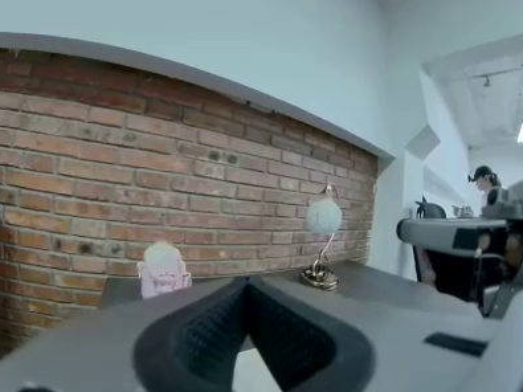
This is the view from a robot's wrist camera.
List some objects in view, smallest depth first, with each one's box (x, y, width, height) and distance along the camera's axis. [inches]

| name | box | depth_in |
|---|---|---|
| pink toy figure | [138, 242, 54, 57] | 17.1 |
| table lamp | [301, 183, 42, 107] | 26.2 |

